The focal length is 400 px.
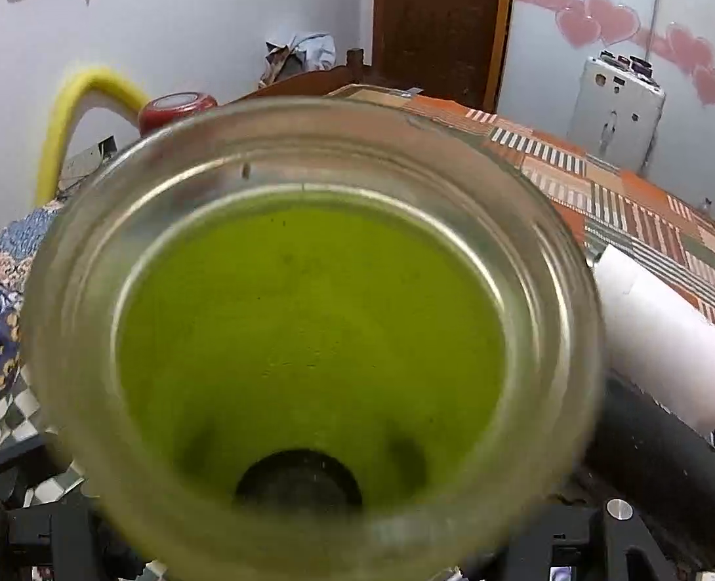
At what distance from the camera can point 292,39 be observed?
1.768 m

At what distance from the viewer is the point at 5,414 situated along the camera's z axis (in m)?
0.166

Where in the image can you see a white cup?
[664,347]

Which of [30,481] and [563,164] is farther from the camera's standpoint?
[563,164]

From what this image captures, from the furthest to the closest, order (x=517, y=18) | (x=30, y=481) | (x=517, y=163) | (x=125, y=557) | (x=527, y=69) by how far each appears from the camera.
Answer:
(x=527, y=69) → (x=517, y=18) → (x=517, y=163) → (x=30, y=481) → (x=125, y=557)

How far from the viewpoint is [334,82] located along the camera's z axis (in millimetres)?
1150

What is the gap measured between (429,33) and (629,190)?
1894mm

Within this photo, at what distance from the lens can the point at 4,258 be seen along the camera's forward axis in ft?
1.189

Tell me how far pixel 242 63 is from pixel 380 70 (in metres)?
1.306

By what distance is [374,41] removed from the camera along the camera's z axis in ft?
7.878

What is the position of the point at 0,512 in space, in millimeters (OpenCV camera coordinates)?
(-67, 43, 46)

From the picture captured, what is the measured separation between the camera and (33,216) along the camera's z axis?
44.2 cm

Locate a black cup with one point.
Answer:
[670,477]

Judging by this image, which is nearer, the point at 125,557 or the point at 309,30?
the point at 125,557

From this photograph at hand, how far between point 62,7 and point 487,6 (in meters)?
2.224

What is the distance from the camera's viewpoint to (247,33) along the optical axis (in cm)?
147.7

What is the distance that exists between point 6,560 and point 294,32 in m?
2.230

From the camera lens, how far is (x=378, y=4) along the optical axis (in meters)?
2.205

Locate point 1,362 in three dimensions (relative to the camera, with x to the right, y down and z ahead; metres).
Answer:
(-0.246, 0.048, 0.199)
